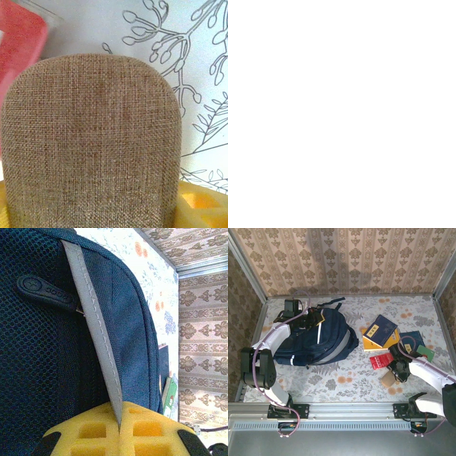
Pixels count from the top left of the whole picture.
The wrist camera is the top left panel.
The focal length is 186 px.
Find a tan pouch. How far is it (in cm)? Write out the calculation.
Location: (91, 142)
Endpoints: (1, 140), (180, 140)
Span in pixels = 180 - 1 = 179 px
Actual span ≈ 6.2 cm
Depth = focal length · actual span / span in pixels = 186 · 6.2 / 179 = 6.4 cm
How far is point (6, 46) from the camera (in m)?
0.079
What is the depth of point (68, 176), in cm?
6.2
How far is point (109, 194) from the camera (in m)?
0.062
